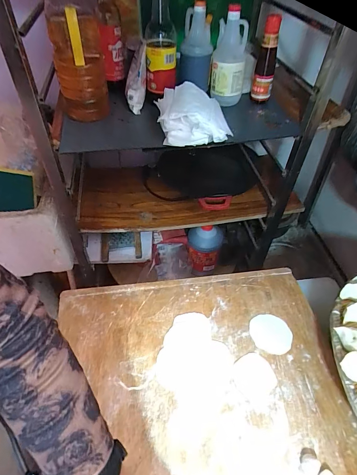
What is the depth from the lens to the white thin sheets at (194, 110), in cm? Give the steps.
Opposite edges: (157, 121), (226, 121)
Actual size across the view ≈ 16.5 cm
Size in pixels = 226 − 157 = 69 px
Focal length ≈ 290 px
Depth = focal length × actual size / size in pixels = 290 × 16.5 / 69 = 69.3 cm
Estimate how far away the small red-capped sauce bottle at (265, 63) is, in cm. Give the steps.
Opposite edges: (273, 13), (258, 103)
Actual size across the view ≈ 23.5 cm
Size in pixels = √((273 − 258)² + (103 − 13)²) = 91 px
Depth = focal length × actual size / size in pixels = 290 × 23.5 / 91 = 74.9 cm
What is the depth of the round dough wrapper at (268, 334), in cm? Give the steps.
Opposite edges: (249, 334), (293, 335)
Actual size across the view ≈ 8.1 cm
Size in pixels = √((293 − 249)² + (335 − 334)²) = 44 px
Depth = focal length × actual size / size in pixels = 290 × 8.1 / 44 = 53.4 cm
